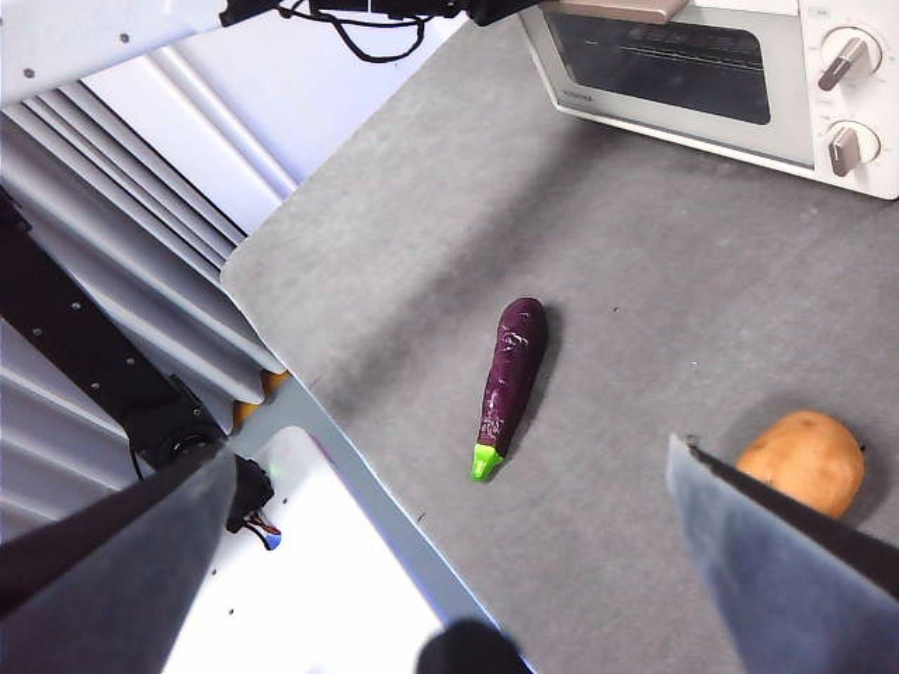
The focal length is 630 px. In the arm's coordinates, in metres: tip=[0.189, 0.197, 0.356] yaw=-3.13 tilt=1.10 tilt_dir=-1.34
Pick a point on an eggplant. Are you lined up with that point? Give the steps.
Eggplant: pixel (523, 333)
Spot straight below the gripper: below the picture
Offset right in the picture ≈ -0.069 m
Offset up in the picture ≈ 0.283 m
Picture right, in the arm's axes = (cos(yaw), sin(yaw)) = (cos(-3.13), sin(-3.13)) = (-1.000, -0.012)
Picture up, in the arm's axes = (-sin(yaw), cos(yaw)) = (0.012, -1.000)
Move = offset right × picture right + offset up × picture up = -0.069 × (-1.000, -0.012) + 0.283 × (0.012, -1.000) = (0.072, -0.282) m
Goal = tip + move = (0.189, 0.197) + (0.072, -0.282) = (0.261, -0.085) m
Distance to move = √(0.072² + (-0.282)²) = 0.291 m
Lined up (within 0.02 m)? 0.291 ≥ 0.02, so no
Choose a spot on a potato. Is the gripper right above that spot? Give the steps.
Potato: pixel (806, 457)
Spot straight below the gripper: below the picture
Offset right in the picture ≈ 0.104 m
Offset up in the picture ≈ 0.118 m
Picture right, in the arm's axes = (cos(yaw), sin(yaw)) = (cos(-3.13), sin(-3.13)) = (-1.000, -0.012)
Picture up, in the arm's axes = (-sin(yaw), cos(yaw)) = (0.012, -1.000)
Move = offset right × picture right + offset up × picture up = 0.104 × (-1.000, -0.012) + 0.118 × (0.012, -1.000) = (-0.103, -0.119) m
Goal = tip + move = (0.189, 0.197) + (-0.103, -0.119) = (0.086, 0.078) m
Distance to move = √((-0.103)² + (-0.119)²) = 0.157 m
Lined up (within 0.02 m)? 0.157 ≥ 0.02, so no
